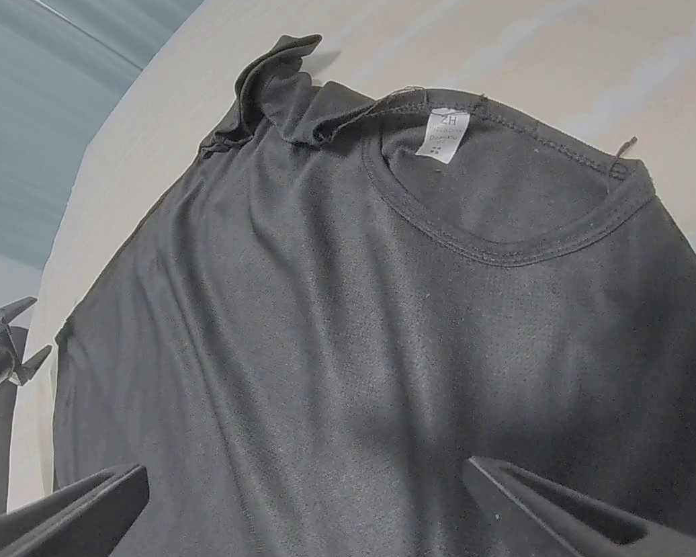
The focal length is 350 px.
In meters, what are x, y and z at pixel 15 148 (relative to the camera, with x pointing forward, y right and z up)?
(1.200, -1.628, 0.686)

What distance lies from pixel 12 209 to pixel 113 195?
1.783m

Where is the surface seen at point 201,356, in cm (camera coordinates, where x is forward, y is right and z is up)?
(22.1, -10.0, -5.4)

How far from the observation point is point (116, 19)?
99.8 centimetres

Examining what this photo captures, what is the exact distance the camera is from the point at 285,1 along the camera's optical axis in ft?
1.353

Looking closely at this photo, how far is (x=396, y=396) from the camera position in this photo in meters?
0.145

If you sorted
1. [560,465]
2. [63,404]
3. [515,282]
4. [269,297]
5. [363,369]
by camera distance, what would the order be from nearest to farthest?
[560,465] → [515,282] → [363,369] → [269,297] → [63,404]

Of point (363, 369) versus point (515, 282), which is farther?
point (363, 369)

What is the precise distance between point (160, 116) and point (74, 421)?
0.527 metres

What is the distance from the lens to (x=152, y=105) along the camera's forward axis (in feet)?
2.054

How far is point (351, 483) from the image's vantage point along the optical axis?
0.139 m

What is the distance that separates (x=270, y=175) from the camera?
0.251 m

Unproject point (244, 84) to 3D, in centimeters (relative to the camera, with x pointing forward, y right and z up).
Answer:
(25.9, -8.1, 16.2)

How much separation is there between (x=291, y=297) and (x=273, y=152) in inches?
5.05

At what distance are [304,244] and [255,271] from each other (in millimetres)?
42

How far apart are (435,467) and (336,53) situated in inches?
12.34

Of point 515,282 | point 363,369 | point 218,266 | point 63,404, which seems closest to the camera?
point 515,282

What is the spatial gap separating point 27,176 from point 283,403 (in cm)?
212.5

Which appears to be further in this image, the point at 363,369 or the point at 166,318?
the point at 166,318

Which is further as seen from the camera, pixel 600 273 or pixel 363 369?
pixel 363 369

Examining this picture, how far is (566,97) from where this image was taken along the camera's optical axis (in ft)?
0.503

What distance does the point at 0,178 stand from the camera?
126.7 centimetres

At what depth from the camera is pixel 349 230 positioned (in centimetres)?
19.2
